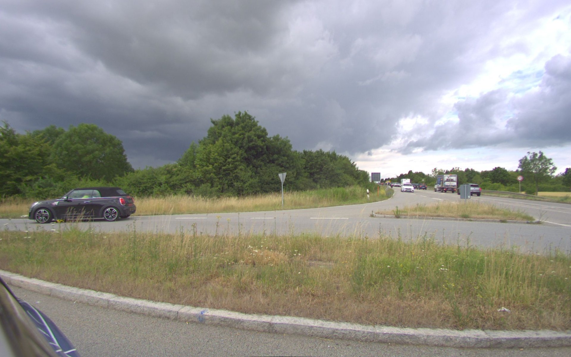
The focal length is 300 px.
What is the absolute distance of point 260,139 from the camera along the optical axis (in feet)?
113

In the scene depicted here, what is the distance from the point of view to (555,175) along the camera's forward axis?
4153 centimetres

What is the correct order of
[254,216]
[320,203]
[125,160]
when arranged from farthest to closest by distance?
[125,160]
[320,203]
[254,216]

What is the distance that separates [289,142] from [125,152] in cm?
1878

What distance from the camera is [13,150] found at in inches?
878

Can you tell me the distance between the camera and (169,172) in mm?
29232

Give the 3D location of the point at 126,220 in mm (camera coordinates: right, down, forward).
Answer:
(-6871, 1842, 13189)

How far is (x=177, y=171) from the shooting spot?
2928cm

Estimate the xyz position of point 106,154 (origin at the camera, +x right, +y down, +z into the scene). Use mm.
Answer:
(-17754, -2302, 30200)

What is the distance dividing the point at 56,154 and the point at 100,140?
401cm

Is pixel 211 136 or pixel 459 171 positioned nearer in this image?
pixel 211 136

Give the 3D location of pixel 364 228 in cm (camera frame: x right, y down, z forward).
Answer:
(266, 159, 949)

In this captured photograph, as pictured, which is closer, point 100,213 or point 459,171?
point 100,213

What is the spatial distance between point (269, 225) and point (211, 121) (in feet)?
92.2

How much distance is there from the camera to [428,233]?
8.62 meters

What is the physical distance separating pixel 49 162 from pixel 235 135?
18.2 metres

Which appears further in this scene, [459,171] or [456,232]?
[459,171]

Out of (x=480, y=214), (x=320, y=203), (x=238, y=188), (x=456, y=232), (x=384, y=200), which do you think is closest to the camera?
(x=456, y=232)

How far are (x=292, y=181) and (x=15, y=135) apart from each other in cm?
2520

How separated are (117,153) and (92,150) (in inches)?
91.9

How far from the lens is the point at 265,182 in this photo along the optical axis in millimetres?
30877

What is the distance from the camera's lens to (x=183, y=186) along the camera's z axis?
28.0 metres

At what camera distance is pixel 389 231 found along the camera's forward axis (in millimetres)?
9029
